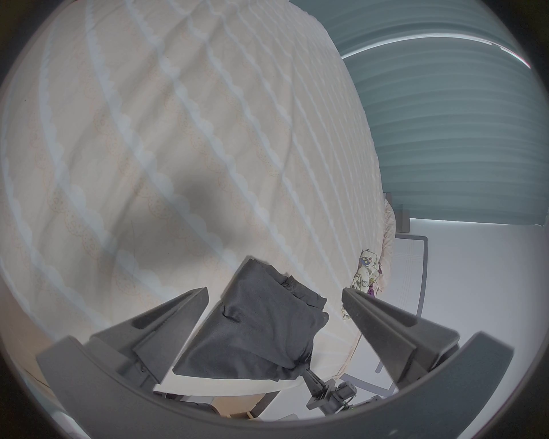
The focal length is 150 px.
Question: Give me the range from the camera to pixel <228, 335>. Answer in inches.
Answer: The depth is 6.3 inches.

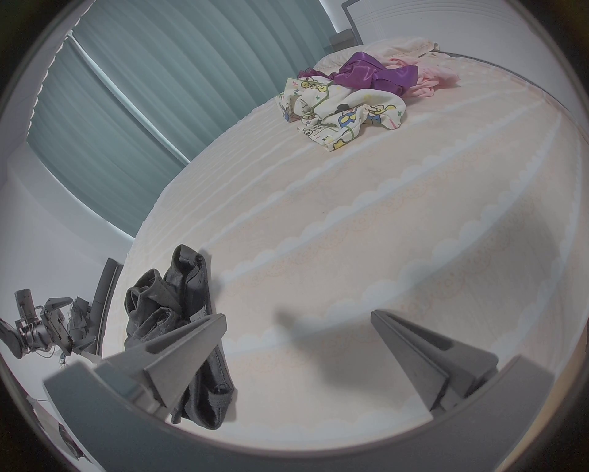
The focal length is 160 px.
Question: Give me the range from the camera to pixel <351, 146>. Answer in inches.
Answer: The depth is 7.4 inches.

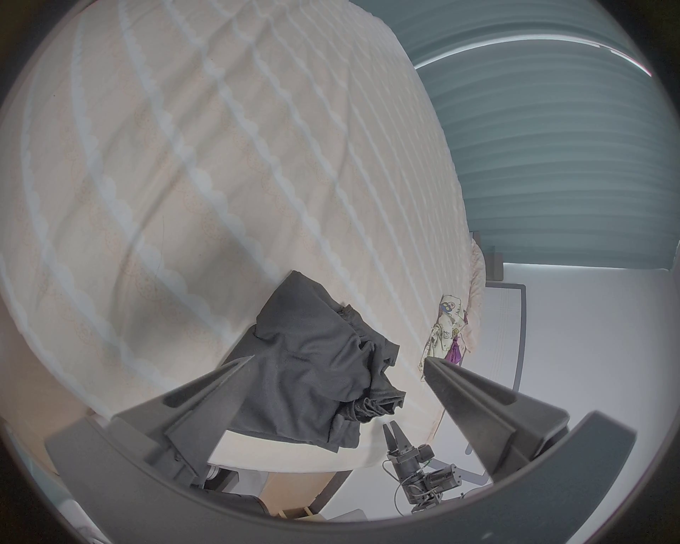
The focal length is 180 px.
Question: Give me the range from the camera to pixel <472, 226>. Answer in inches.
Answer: The depth is 56.7 inches.

